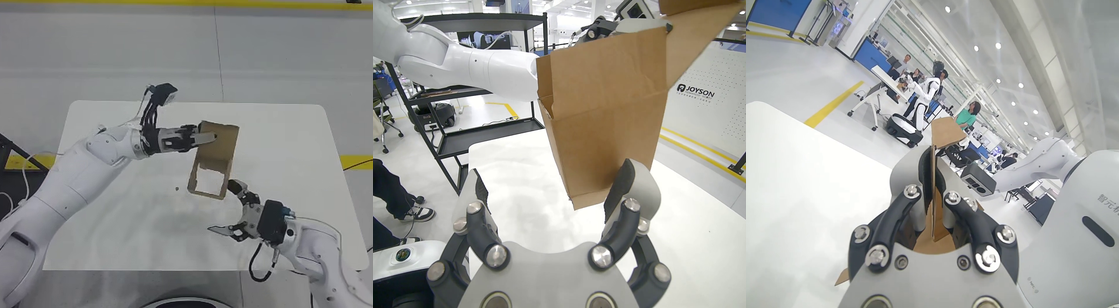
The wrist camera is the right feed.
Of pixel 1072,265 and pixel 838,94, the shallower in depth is pixel 1072,265.
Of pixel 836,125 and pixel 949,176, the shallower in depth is pixel 949,176.
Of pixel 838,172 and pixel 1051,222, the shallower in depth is pixel 1051,222.
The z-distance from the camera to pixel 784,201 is two hundred ninety-two millimetres.
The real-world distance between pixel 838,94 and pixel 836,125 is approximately nine hundred ninety-two millimetres.
